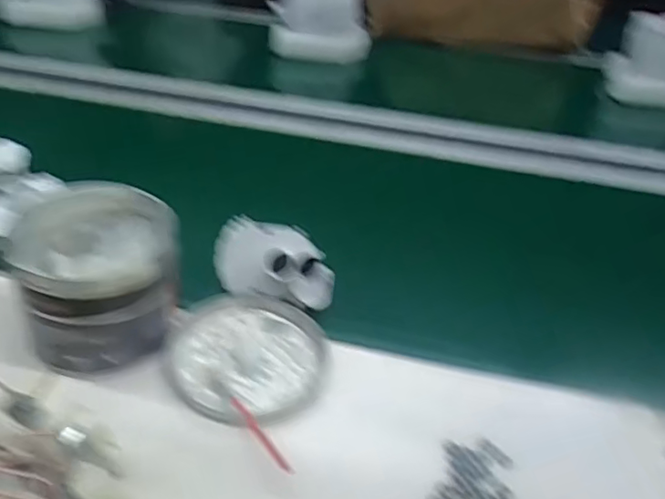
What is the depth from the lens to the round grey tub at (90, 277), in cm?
49.5
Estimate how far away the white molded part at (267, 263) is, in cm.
55.7
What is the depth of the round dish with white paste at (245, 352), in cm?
50.1
